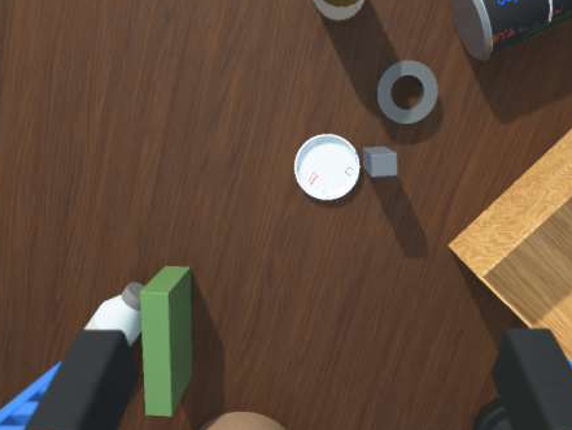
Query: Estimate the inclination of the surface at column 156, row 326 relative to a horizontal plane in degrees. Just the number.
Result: 0
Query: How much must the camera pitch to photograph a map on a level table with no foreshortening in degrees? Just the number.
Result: 13
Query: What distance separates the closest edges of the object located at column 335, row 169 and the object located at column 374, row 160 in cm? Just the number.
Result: 0.5
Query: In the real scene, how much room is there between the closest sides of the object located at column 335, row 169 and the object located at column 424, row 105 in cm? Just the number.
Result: 4.3
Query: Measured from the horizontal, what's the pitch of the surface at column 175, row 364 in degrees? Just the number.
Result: 89
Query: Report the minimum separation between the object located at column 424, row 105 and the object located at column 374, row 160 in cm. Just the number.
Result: 2.6
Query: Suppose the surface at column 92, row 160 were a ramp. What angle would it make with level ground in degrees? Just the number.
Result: 0
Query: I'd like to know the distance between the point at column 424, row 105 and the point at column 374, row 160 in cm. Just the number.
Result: 9.8
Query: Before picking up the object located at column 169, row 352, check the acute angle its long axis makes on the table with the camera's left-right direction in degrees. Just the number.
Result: 88
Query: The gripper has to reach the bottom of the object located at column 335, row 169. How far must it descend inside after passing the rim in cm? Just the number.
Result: 0.8
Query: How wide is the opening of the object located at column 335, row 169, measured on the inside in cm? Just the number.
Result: 6.3
